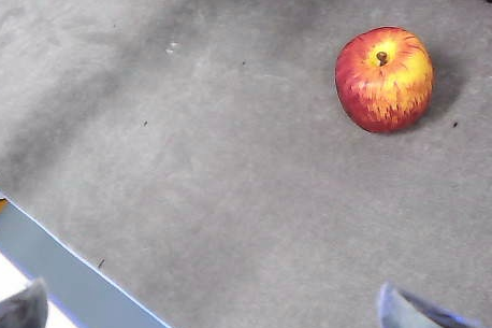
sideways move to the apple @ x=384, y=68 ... 5 inches right
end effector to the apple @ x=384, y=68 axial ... 10 inches
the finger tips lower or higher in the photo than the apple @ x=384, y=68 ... lower
